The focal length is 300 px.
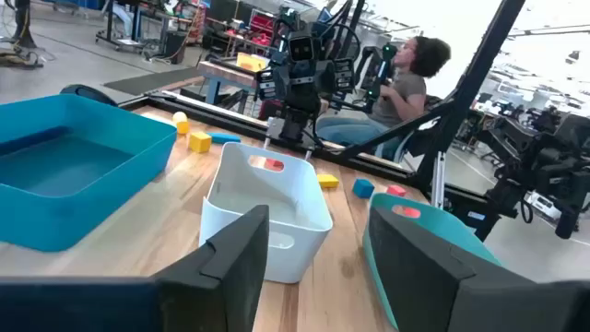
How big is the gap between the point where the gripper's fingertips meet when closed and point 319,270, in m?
0.282

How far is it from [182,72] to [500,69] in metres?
4.256

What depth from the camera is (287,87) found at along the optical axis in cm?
59.3

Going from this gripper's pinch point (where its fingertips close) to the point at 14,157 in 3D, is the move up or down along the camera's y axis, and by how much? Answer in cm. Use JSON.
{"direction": "up", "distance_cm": 3.4}

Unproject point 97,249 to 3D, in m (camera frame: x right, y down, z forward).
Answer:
(-0.200, 0.081, 0.296)

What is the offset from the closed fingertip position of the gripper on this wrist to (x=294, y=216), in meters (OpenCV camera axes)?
(-0.014, 0.054, 0.349)

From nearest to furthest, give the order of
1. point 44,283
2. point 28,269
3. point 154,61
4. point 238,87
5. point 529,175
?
point 44,283
point 28,269
point 529,175
point 238,87
point 154,61

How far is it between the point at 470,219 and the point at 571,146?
0.278 metres

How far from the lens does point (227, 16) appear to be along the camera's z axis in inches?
147.24

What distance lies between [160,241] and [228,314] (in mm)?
309

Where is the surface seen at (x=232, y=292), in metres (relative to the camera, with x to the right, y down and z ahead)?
(-0.014, 0.027, 0.064)

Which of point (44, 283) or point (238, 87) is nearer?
point (44, 283)

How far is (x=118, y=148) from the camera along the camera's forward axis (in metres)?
0.483

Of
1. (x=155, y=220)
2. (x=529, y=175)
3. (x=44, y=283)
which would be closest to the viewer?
(x=44, y=283)

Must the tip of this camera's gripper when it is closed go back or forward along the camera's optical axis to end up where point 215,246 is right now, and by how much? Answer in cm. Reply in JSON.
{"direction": "back", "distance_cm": 3.7}

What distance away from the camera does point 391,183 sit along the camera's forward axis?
762 millimetres

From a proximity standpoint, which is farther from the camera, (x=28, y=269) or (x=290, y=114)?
(x=290, y=114)

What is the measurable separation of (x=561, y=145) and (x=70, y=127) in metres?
0.955

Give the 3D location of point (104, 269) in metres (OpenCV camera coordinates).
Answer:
(-0.181, 0.095, 0.278)

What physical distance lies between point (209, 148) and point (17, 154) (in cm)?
28.5

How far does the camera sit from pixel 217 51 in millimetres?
3916

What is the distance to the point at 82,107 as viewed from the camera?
0.463m

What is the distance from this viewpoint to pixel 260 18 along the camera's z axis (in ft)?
11.886

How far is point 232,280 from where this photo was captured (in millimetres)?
64

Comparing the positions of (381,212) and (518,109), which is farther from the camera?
(518,109)

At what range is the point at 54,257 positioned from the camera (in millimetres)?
274
